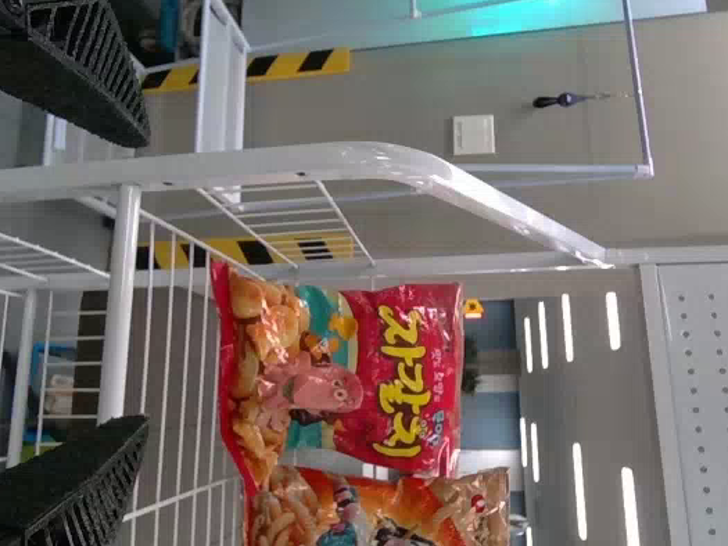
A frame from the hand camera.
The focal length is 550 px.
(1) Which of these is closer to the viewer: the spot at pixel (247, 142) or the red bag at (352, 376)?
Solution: The red bag at (352, 376)
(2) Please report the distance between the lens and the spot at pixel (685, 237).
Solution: 142 cm
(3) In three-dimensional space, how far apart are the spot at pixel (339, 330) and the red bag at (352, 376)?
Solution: 4 cm
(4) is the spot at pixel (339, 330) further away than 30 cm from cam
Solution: Yep
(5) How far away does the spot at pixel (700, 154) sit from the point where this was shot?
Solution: 146 cm
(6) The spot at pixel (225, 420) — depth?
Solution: 40 cm
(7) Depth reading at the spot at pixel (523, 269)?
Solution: 50 cm
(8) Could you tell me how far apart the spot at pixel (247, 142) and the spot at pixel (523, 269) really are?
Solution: 141 cm
